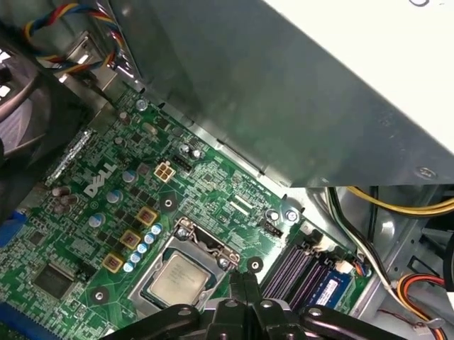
- How wide is the chip at column 52, row 280, so I know how far to open the claw, in centimetres?
= 2.2
